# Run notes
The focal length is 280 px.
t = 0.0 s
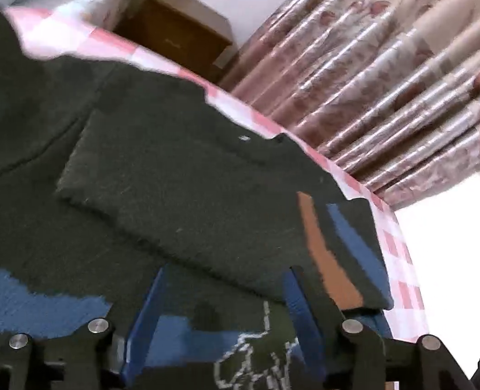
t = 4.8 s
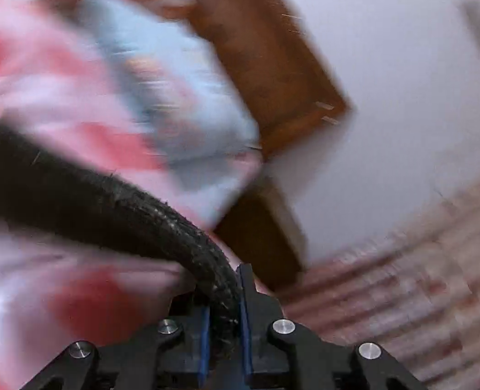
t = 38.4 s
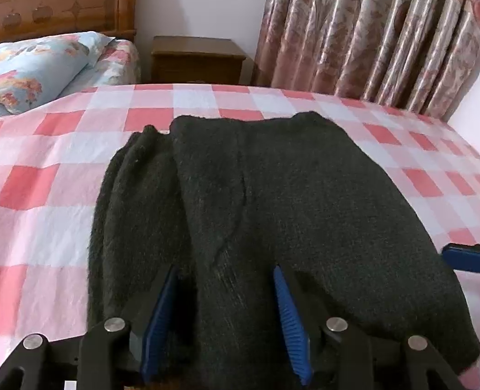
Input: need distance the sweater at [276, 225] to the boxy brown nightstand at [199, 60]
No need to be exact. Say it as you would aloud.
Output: one thousand three hundred seventy-six millimetres
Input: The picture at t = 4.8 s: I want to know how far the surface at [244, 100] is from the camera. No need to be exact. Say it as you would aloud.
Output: one thousand five hundred twenty-seven millimetres
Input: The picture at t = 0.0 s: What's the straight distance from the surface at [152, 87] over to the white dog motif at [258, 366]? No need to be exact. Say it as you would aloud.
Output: two hundred sixty-six millimetres
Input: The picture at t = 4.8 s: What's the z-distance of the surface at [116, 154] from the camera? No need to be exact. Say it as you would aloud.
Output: two hundred forty-nine millimetres
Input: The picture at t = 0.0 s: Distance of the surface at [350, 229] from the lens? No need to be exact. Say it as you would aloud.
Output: three hundred forty-two millimetres
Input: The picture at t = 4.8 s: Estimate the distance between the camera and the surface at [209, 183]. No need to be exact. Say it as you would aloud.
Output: nine hundred seventeen millimetres
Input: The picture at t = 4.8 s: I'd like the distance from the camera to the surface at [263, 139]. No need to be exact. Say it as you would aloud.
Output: one thousand five hundred seventy-nine millimetres
